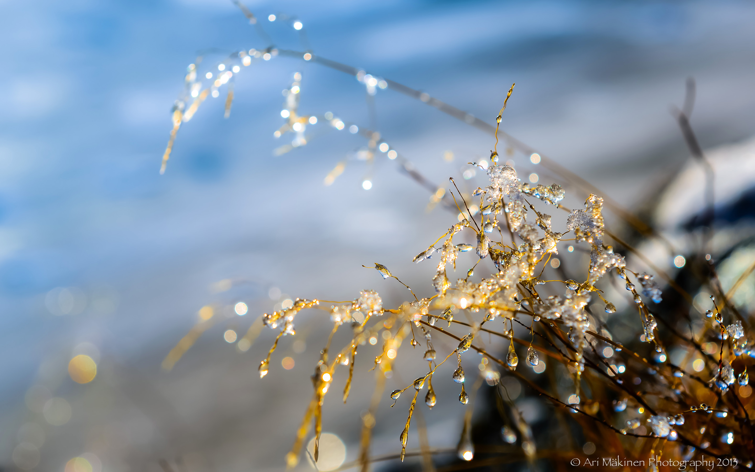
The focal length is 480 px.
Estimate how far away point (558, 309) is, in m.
0.110
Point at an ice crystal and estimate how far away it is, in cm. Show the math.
Position in the image: (588, 220)
Edges: (578, 239), (596, 196)
Size in the image = √((596 - 578)² + (239 - 196)²) = 47 px
True size ≈ 1.2 cm
Depth = focal length · true size / size in the image = 480 · 1.2 / 47 = 12.3 cm
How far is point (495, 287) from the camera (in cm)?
11.6
